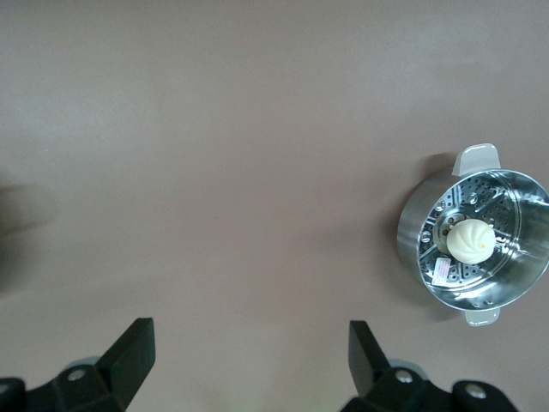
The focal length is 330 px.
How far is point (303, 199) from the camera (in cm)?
56.7
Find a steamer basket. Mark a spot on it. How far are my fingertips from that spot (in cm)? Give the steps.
Where the fingertips would meet: pixel (254, 328), depth ~ 16.4 cm
Steamer basket: pixel (504, 279), depth ~ 59.1 cm
Ahead = object depth - fingertip depth = 59.1 - 16.4 = 42.7 cm
Right of the fingertips ~ 42.1 cm
Down from the fingertips ~ 7.0 cm
Distance = sqrt(ahead**2 + right**2 + down**2) = sqrt(42.7**2 + 42.1**2 + 7.0**2) = 60.4 cm
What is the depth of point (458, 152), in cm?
57.4
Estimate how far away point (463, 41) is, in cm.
53.6
